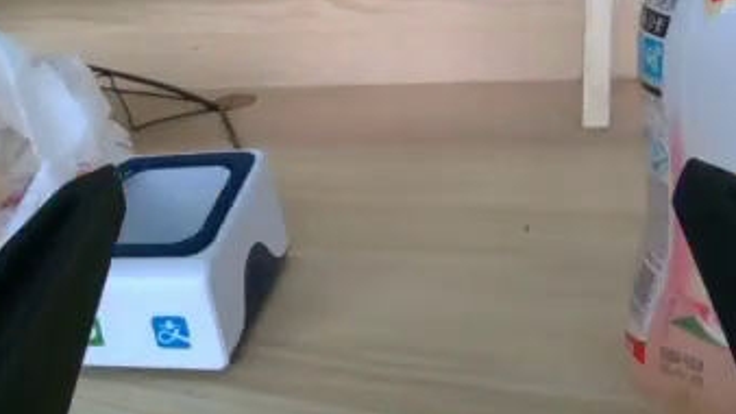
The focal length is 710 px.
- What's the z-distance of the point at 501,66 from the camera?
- 59.3 cm.
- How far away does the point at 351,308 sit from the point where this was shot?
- 35.4 cm.
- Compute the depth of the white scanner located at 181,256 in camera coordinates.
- 31.9 cm.
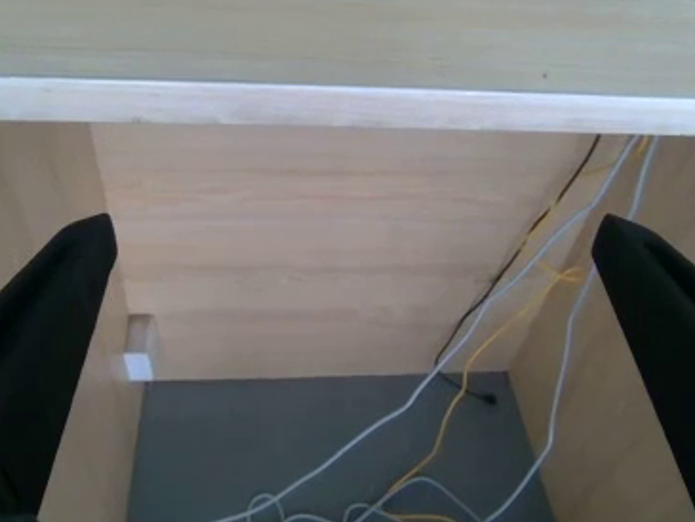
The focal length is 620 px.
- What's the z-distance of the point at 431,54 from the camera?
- 27.1 cm.
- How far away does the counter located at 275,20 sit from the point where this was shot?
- 27.8 cm.
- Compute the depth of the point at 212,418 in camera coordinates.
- 112.7 cm.
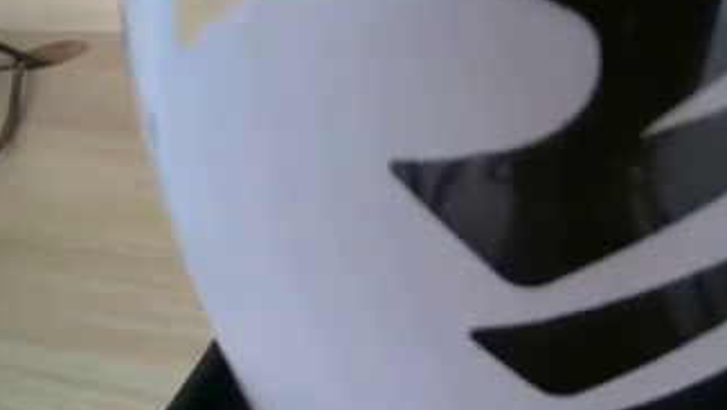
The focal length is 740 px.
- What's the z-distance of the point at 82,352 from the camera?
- 25.2 cm.
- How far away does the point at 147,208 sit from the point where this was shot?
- 32.4 cm.
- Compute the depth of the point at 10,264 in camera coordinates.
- 30.9 cm.
